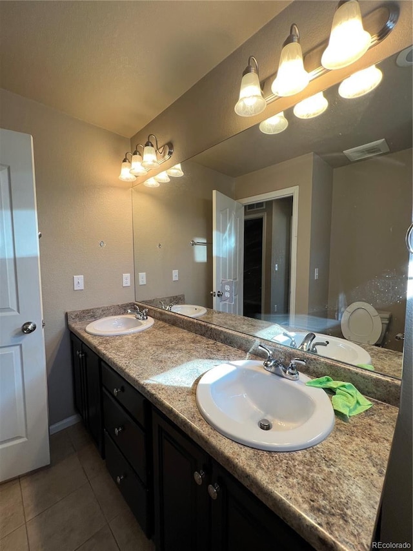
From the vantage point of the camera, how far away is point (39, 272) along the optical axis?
1.40 metres

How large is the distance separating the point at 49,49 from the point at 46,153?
2.06 feet

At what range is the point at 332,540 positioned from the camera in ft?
1.34

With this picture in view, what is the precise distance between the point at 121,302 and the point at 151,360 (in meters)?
1.08

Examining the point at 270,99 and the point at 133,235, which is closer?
the point at 270,99

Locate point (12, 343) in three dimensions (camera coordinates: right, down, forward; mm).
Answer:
(-1131, 399, 1353)

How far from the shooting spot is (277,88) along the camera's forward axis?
37.4 inches

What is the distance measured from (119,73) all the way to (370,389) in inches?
79.0

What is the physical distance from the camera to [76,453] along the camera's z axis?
162cm

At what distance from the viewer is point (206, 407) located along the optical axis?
29.5 inches

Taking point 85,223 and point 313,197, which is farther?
point 85,223

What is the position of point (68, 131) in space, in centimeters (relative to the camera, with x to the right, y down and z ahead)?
(-103, -108, 173)

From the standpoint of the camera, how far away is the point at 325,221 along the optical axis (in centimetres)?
109

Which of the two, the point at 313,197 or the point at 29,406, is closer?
the point at 313,197

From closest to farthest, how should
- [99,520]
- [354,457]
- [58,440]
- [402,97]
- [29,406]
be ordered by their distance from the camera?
[354,457] < [402,97] < [99,520] < [29,406] < [58,440]

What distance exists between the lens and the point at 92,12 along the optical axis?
103 cm

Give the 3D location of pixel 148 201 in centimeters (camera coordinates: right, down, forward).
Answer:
(-51, -64, 203)

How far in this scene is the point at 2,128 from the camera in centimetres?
136

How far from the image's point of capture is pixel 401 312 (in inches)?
32.5

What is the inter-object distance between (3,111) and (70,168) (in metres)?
0.45

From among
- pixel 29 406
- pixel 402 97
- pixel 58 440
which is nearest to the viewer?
pixel 402 97

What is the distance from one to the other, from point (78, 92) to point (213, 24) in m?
0.97

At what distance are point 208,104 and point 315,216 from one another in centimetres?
92
